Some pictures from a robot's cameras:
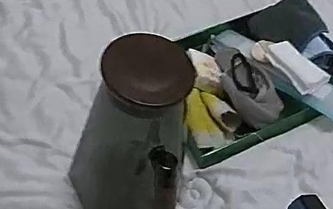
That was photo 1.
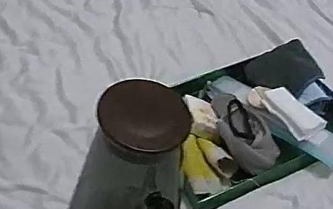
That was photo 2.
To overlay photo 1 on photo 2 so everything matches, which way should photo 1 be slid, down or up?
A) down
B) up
A
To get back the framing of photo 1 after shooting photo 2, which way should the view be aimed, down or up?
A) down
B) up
A
